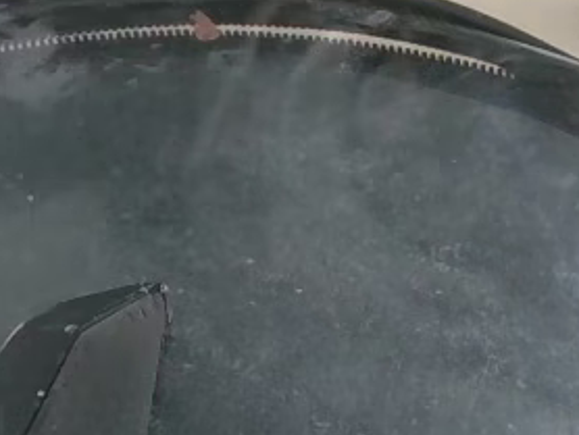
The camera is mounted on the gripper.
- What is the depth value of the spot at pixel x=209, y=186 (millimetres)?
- 130mm
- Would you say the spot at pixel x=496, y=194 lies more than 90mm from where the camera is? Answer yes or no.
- yes
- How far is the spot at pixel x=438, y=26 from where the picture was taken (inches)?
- 5.7in
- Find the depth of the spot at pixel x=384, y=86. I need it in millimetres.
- 140mm
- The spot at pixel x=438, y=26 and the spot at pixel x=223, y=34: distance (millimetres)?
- 39mm
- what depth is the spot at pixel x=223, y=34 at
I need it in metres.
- 0.151m
